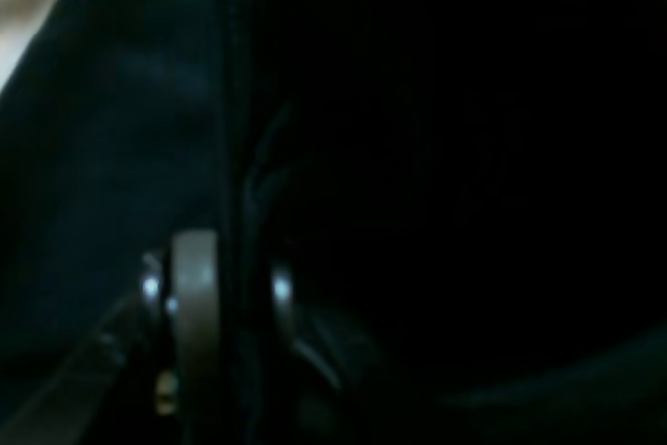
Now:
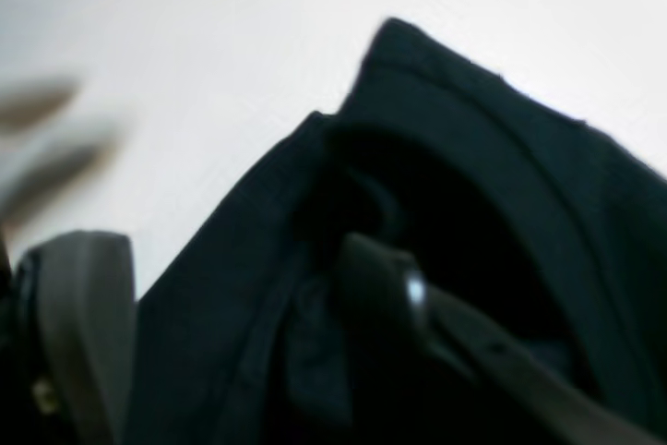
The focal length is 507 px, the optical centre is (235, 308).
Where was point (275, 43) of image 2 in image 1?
out of view
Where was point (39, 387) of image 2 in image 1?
on the gripper
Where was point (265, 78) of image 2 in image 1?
out of view
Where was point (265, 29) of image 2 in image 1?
out of view
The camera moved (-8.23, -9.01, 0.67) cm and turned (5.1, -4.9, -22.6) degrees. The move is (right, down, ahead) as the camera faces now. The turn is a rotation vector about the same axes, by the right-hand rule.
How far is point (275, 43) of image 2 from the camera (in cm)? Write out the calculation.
Match in image 1: out of view, so can't triangulate
Depth: about 25.0 cm
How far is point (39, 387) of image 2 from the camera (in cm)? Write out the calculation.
Match in image 1: it moves with the camera, so can't triangulate
Depth: about 8.4 cm
